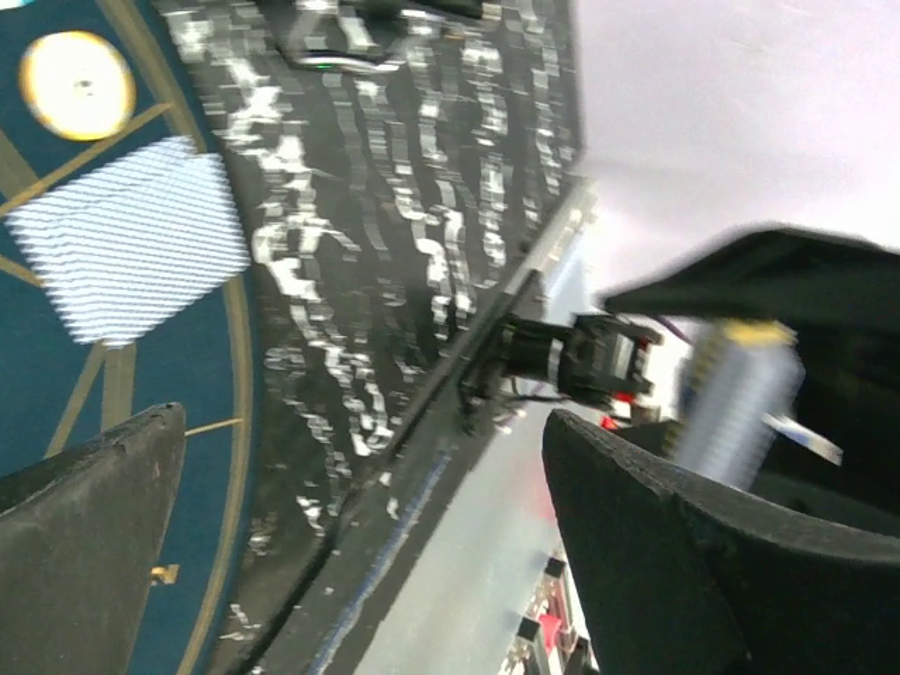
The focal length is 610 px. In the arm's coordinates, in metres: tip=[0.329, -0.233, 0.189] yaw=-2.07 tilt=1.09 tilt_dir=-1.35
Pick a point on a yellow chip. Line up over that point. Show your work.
Yellow chip: at (76, 78)
Where the gripper would land: (22, 328)
Gap right in the image ≈ 0.033 m
Gap up in the image ≈ 0.096 m
Image right, in the arm's axes = (cos(yaw), sin(yaw)) = (cos(-2.07), sin(-2.07)) = (-0.479, -0.878)
Image up, in the arm's axes = (-sin(yaw), cos(yaw)) = (0.878, -0.479)
Move = gap right · image right + gap up · image up = 0.033 · (-0.479, -0.878) + 0.096 · (0.878, -0.479) = (0.068, -0.075) m
Target = tip + move = (0.329, -0.233) + (0.068, -0.075) = (0.397, -0.308) m
Length of the move = √(0.068² + (-0.075)²) = 0.101 m
Lined up before moving (within 0.02 m)? 0.101 ≥ 0.02, so no
